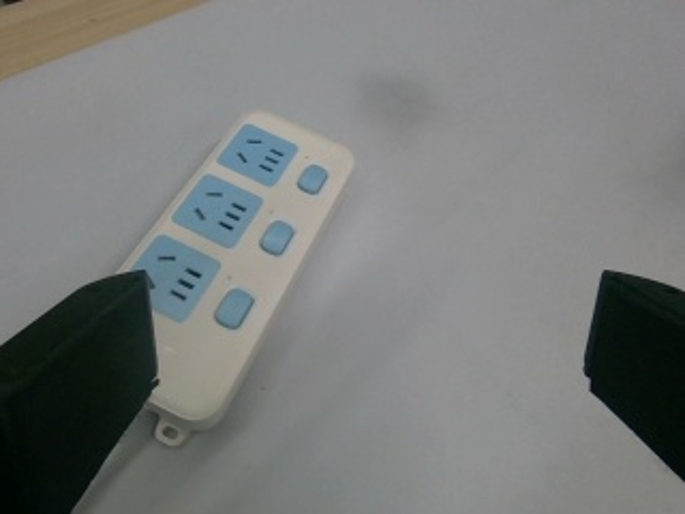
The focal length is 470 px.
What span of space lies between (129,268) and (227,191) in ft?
0.20

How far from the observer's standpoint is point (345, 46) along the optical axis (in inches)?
13.94

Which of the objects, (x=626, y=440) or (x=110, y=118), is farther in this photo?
(x=110, y=118)

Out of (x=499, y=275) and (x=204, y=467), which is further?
(x=499, y=275)

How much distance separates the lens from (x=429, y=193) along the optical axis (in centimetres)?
30.0

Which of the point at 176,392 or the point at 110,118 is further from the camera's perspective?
the point at 110,118

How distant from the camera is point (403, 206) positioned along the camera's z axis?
29.2cm

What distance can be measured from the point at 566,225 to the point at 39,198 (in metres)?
0.32

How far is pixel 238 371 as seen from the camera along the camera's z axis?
0.20 m

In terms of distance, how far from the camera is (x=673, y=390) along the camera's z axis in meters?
0.07

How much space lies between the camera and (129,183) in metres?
0.26

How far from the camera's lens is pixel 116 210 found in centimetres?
25.1

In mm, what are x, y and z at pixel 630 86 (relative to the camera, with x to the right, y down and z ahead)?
(241, -143, 394)

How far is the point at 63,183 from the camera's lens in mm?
253

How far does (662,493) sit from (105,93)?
38.6 centimetres

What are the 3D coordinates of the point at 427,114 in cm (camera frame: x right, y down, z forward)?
(6.0, -10.2, 33.4)

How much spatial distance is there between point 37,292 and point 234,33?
0.743 ft
